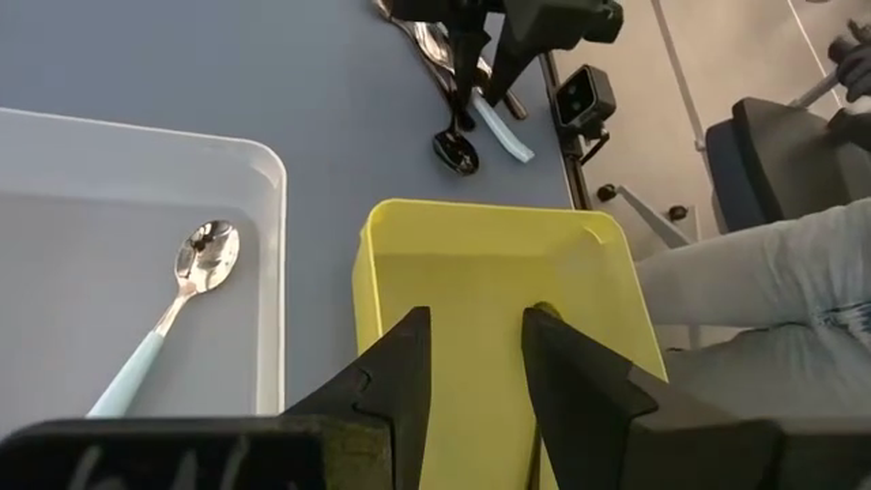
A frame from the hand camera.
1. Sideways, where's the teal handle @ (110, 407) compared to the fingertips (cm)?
16.8 cm left
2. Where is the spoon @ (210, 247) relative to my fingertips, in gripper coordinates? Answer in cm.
14.3 cm left / 3.0 cm down / 14.1 cm forward
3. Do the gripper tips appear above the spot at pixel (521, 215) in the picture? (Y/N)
N
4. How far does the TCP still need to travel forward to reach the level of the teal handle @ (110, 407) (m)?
0.073 m
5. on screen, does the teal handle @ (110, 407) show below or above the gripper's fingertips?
below
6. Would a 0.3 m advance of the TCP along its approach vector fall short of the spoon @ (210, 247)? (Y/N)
N
